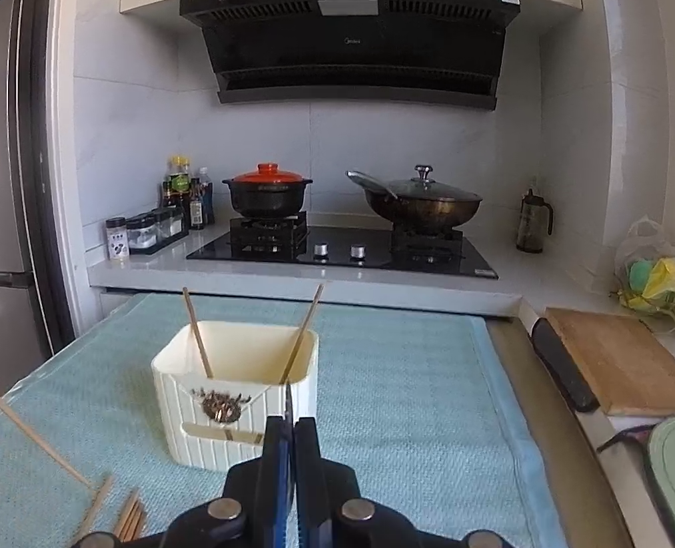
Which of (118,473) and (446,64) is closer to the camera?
(118,473)

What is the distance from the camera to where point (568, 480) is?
0.384 meters

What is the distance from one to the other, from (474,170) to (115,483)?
129.2cm

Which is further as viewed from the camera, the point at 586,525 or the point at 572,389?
the point at 572,389

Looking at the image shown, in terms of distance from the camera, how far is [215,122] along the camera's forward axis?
132.5 centimetres

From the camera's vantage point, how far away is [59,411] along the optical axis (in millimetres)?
452

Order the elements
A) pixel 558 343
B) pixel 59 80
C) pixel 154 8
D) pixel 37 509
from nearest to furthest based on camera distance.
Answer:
pixel 37 509
pixel 558 343
pixel 59 80
pixel 154 8

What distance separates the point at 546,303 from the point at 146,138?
1.185 meters

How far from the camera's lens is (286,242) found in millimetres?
1074

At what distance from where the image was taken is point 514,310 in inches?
31.58

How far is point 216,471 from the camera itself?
392 millimetres

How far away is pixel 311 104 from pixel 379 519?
1.360 meters

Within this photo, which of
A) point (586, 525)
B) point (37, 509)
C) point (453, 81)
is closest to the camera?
point (37, 509)

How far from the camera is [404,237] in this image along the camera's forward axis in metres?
1.035

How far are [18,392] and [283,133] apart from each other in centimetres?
111.3

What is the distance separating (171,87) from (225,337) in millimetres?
1162

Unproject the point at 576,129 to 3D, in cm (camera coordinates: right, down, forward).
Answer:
(65.8, -40.5, 93.0)

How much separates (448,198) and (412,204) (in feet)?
0.306

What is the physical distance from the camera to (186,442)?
1.248 feet

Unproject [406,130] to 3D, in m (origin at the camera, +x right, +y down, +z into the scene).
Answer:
(0.231, -0.472, 1.274)

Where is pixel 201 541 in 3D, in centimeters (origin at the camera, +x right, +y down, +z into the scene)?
(-2.4, 4.9, 6.0)

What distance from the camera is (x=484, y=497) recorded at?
369mm

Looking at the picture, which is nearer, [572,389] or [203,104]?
[572,389]
